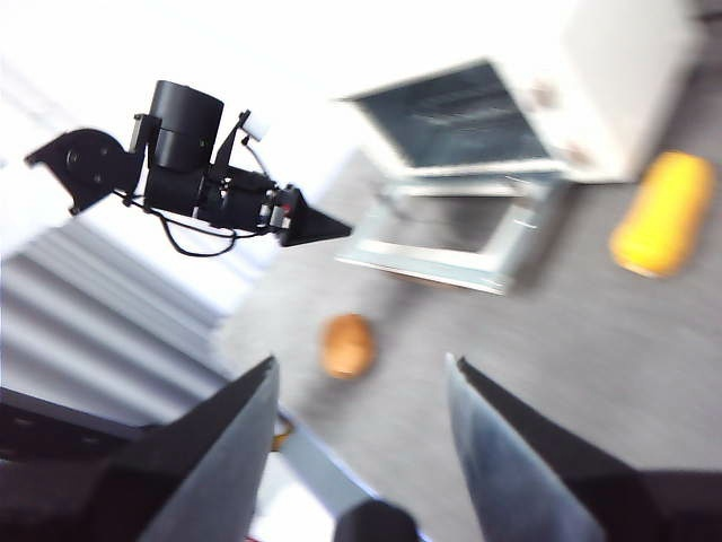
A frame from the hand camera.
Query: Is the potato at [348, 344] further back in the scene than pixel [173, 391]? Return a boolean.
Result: false
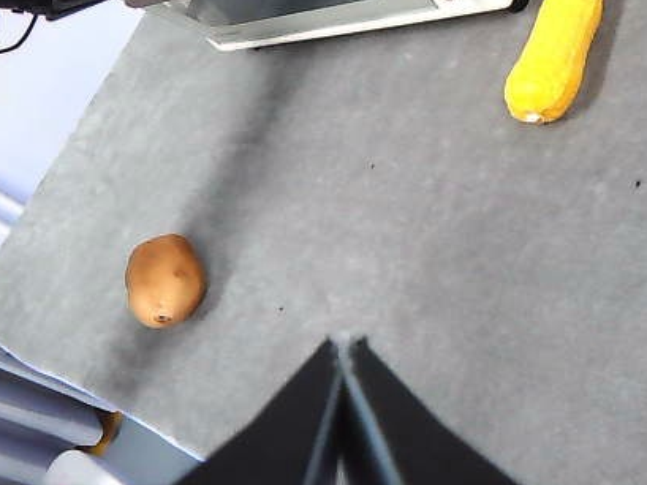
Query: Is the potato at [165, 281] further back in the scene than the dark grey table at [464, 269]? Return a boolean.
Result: true
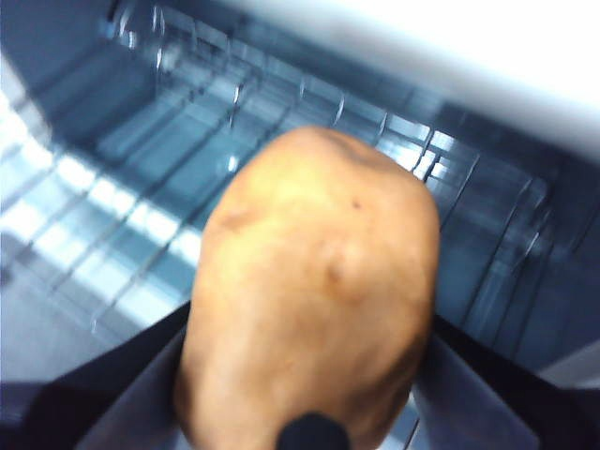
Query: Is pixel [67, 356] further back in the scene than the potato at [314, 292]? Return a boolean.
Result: true
